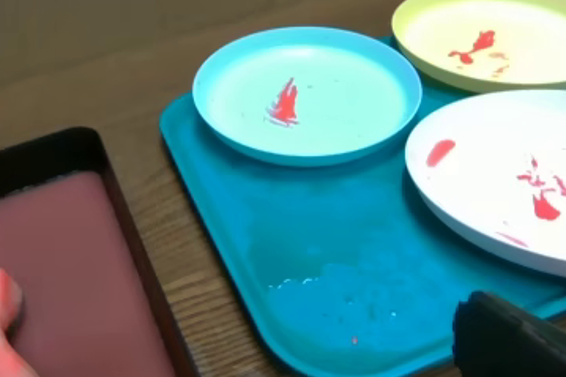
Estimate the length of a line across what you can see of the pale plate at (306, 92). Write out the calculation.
Real size ≈ 18.2 cm
Edge pixels: (194, 96), (420, 96)
Apparent size = 420 - 194 = 226 px
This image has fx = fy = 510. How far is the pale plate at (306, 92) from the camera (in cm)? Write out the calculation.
Depth = focal length * real size / apparent size = 510 * 18.2 / 226 = 41.1 cm
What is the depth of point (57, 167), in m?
0.406
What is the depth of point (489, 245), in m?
0.280
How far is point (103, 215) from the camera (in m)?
0.368
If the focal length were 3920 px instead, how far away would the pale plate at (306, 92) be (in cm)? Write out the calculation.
Depth = focal length * real size / apparent size = 3920 * 18.2 / 226 = 315.7 cm
